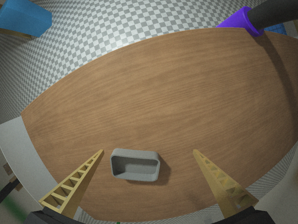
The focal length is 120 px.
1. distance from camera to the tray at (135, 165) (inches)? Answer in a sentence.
From where the picture was taken, the tray at (135, 165) is about 9.9 in away.
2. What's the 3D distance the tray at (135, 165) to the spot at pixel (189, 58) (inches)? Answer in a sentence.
Measured in 3D, the distance from the tray at (135, 165) to the spot at pixel (189, 58) is 10.2 in.
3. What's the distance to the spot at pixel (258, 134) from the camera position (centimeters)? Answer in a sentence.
The spot at pixel (258, 134) appears at a camera distance of 23.8 cm.
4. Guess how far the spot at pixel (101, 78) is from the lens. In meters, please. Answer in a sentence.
From the lens, the spot at pixel (101, 78) is about 0.208 m away.
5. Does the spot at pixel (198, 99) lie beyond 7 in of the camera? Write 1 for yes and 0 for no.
1
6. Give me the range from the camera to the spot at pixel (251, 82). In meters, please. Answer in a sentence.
Measured from the camera, the spot at pixel (251, 82) is 0.202 m away.
